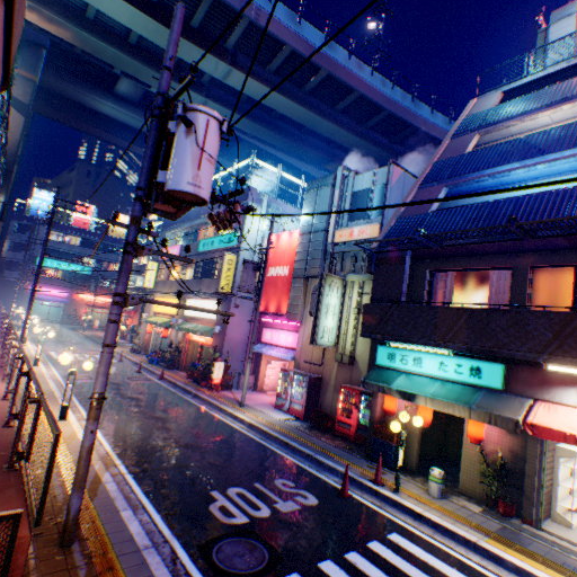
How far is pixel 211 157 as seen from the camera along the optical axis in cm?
655

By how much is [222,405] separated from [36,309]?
5786cm

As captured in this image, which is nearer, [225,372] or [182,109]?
[182,109]

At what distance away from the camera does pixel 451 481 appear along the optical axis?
1153 cm

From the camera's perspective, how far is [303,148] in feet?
124

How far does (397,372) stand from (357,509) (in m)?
4.65

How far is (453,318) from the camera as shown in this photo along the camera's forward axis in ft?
33.1

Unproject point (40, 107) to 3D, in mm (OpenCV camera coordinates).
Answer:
(-27481, -20062, 41252)

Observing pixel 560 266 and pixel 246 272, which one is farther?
pixel 246 272

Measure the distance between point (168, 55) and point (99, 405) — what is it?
6598mm

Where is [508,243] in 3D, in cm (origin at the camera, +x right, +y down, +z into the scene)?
(611, -123, 975)

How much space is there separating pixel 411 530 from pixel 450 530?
0.89 meters

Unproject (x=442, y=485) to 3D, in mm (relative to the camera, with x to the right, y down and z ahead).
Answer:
(4409, 5623, 10119)

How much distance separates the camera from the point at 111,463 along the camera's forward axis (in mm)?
9889

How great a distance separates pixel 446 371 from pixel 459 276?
3281 millimetres

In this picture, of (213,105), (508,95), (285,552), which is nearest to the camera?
(285,552)

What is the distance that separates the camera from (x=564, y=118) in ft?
44.1

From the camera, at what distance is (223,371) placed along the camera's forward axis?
21555mm

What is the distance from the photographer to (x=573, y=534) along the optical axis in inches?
349

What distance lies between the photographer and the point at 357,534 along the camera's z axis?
7.96 meters

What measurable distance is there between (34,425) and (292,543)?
17.6 feet

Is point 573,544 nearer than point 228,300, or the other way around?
point 573,544

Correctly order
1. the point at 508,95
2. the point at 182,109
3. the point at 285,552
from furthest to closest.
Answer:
the point at 508,95 > the point at 285,552 > the point at 182,109
